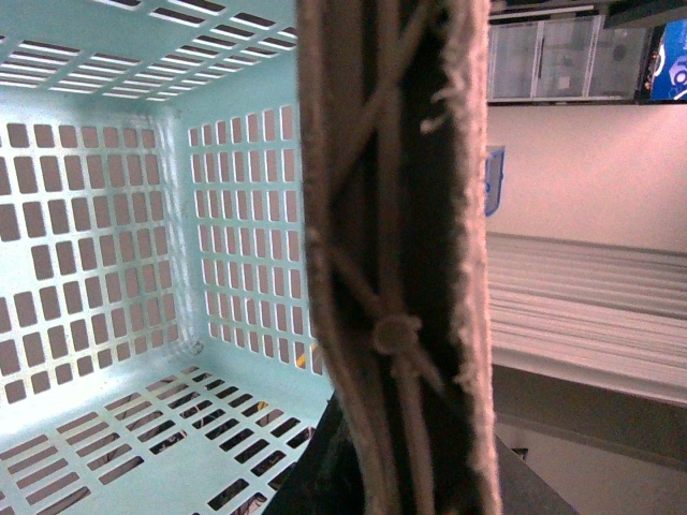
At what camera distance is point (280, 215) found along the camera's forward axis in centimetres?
28.2

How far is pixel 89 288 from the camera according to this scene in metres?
0.293

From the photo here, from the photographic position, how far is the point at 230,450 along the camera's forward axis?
10.70 inches

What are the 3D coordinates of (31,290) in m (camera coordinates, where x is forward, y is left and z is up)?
(0.265, 0.194, -0.017)

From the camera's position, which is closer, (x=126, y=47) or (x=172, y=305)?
(x=126, y=47)

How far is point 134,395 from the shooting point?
318 millimetres

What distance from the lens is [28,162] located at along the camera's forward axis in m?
0.257

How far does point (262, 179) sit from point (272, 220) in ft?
0.090

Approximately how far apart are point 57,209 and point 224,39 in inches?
6.38

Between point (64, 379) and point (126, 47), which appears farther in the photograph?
point (64, 379)

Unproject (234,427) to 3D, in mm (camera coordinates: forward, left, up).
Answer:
(290, 74, -112)

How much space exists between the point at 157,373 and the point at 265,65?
0.795 ft

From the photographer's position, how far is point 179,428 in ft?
0.945

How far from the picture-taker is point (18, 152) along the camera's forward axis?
0.823 feet

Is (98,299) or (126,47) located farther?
(98,299)

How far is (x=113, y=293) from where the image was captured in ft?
1.004

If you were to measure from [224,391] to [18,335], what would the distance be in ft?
0.450

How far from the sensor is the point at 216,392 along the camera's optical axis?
0.322 meters

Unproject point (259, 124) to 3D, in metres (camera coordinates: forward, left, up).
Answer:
(0.272, 0.053, 0.088)

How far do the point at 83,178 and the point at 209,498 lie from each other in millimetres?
217

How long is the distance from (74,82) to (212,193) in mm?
104
